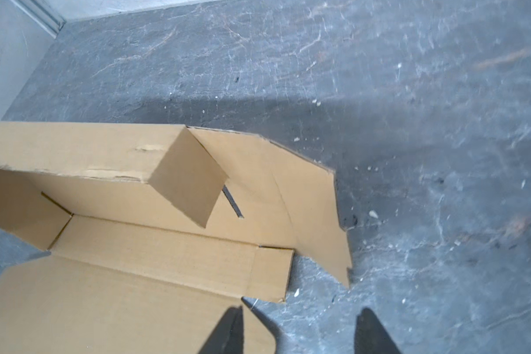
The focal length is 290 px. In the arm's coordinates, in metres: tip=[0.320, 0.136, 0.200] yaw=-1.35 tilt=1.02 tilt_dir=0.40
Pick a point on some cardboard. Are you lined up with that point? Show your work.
Cardboard: at (94, 322)
Going straight down, the gripper lands at: (355, 329)
Error right in the picture ≈ -0.280 m
Error up in the picture ≈ 0.009 m
Picture right, in the arm's axes = (cos(yaw), sin(yaw)) = (cos(-1.35), sin(-1.35)) = (0.219, -0.976)
Picture up, in the arm's axes = (-sin(yaw), cos(yaw)) = (0.976, 0.219)
Move = error right × picture right + error up × picture up = -0.280 × (0.219, -0.976) + 0.009 × (0.976, 0.219) = (-0.053, 0.275) m
Goal = tip + move = (0.320, 0.136) + (-0.053, 0.275) = (0.267, 0.411) m
Length of the move = √((-0.053)² + 0.275²) = 0.280 m
Lined up (within 0.02 m)? 0.280 ≥ 0.02, so no
